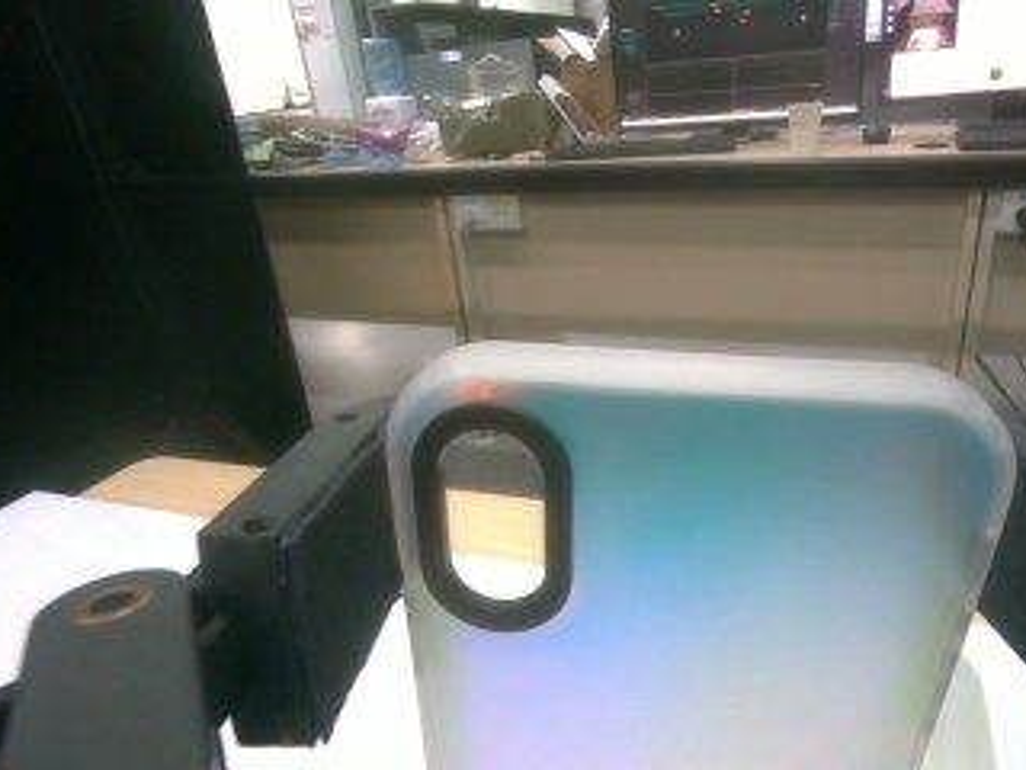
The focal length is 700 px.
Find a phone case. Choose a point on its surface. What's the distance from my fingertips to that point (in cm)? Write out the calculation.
Where the fingertips would meet: at (667, 426), depth ≈ 11.2 cm
Phone case: at (703, 563), depth ≈ 8.1 cm
Forward = object depth - fingertip depth = 8.1 - 11.2 = -3.1 cm
Right of the fingertips ≈ 0.2 cm
Down from the fingertips ≈ 1.4 cm
Distance = √(forward² + right² + down²) = √((-3.1)² + 0.2² + 1.4²) = 3.4 cm
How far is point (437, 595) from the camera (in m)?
0.084
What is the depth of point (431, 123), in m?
1.767
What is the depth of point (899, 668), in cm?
8.6
